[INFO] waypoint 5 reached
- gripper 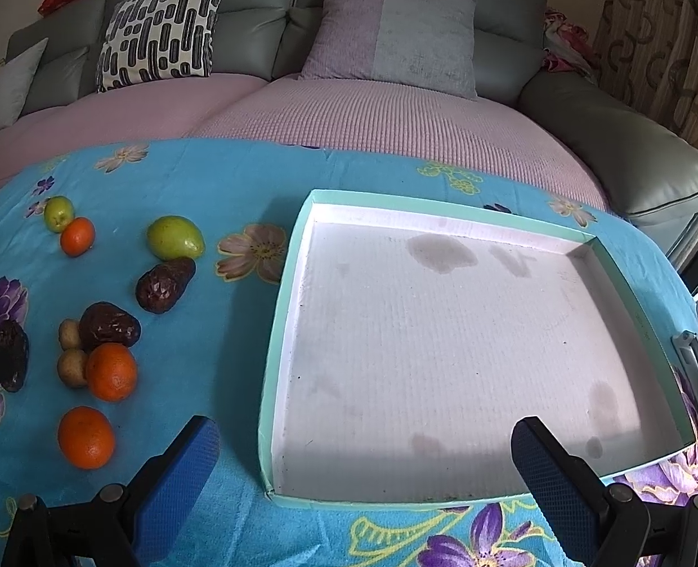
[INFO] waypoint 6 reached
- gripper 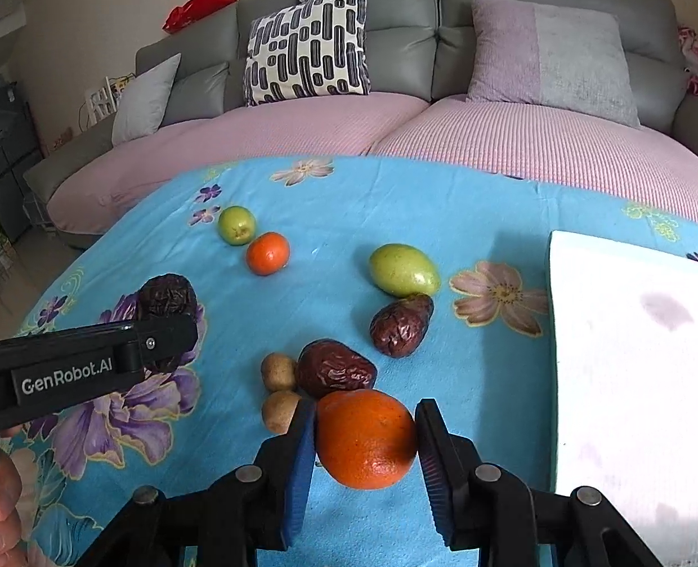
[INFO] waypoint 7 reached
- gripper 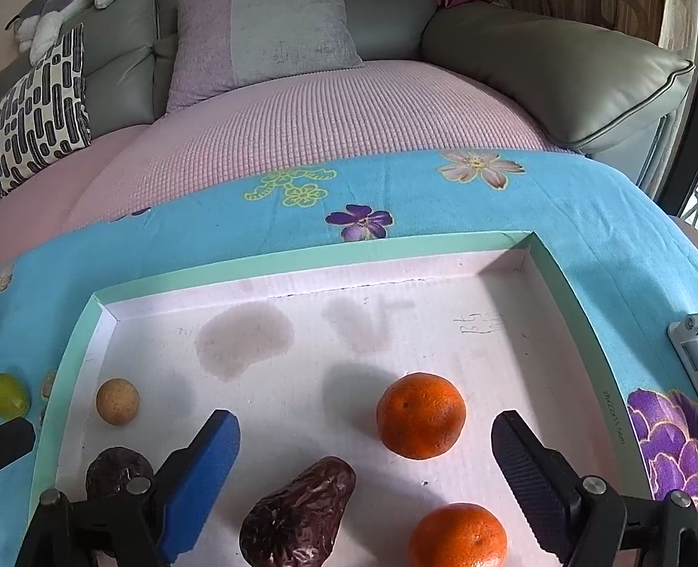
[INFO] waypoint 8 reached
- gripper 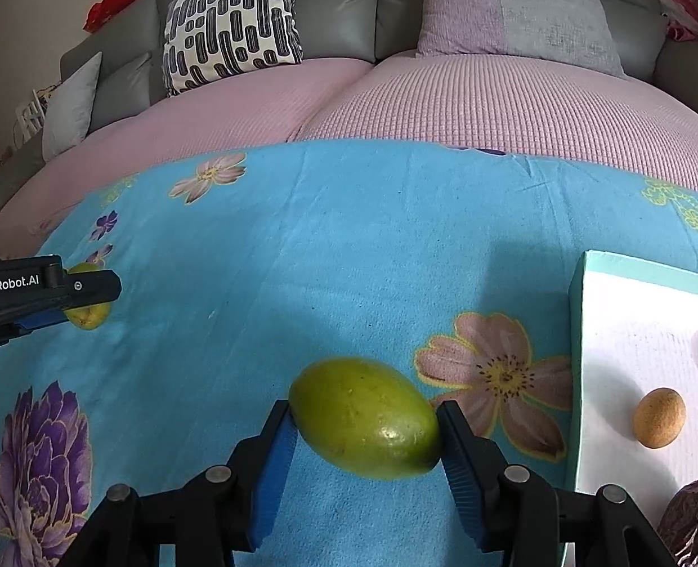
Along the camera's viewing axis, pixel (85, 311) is 6.4 inches out.
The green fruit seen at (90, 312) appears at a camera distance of 6.5 inches.
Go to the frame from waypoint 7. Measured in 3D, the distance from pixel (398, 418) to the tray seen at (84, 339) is 8.0 inches.
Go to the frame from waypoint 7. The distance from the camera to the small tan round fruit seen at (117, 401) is 5.8 inches.
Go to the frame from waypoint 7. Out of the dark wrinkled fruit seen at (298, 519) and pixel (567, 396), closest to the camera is the dark wrinkled fruit seen at (298, 519).
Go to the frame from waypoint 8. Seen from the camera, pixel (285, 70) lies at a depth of 24.8 inches.
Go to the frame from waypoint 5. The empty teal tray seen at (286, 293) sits 7.9 inches from the camera.
